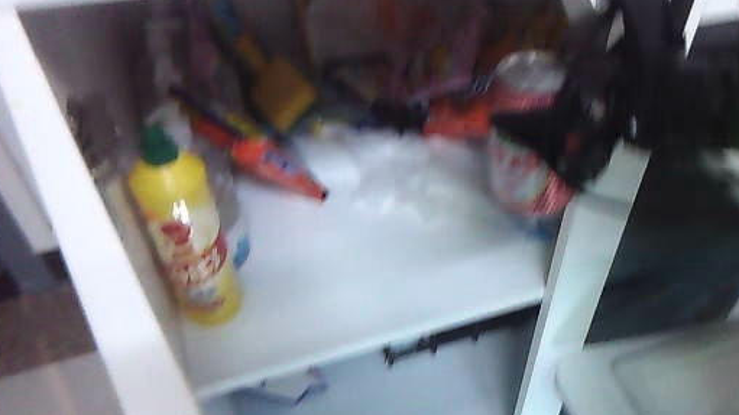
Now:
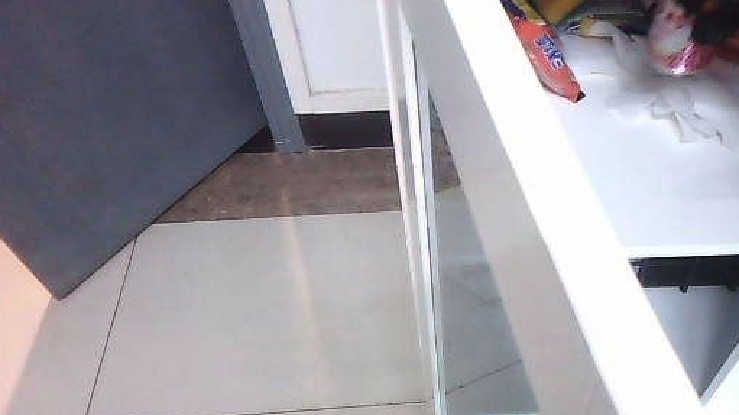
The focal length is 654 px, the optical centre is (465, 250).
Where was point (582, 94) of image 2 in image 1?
[325, 193]
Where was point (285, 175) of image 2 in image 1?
[38, 320]
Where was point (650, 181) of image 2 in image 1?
[403, 263]
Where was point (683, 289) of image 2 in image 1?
[472, 339]
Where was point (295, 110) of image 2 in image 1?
[36, 249]
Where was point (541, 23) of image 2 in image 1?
[264, 138]
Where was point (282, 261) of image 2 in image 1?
out of view
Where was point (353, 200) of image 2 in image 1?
hidden
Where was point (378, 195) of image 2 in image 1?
hidden
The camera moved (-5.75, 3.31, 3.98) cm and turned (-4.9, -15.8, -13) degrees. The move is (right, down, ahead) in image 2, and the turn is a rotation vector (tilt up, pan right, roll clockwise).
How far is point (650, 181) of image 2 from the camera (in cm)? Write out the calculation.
Same point in image 1: (403, 263)
Lens distortion: small
With the camera's turn undone = (403, 263) rotated by (4.9, 15.8, 13) degrees = (589, 213)
Shift in x = 589 - 650 = -61 px
Pixels from centre = 589 - 465 = 124 px
Depth = (focal length · move right - pixels from centre · move ahead) / shift = (654 · (-5.75) - 124 · 3.98) / (-61) = (-3760.5 - 493.52) / (-61) = -4254.02 / (-61) = 69.7 cm
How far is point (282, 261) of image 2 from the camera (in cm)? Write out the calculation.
Same point in image 1: out of view, so can't triangulate
Estimated depth ≈ 125.0 cm
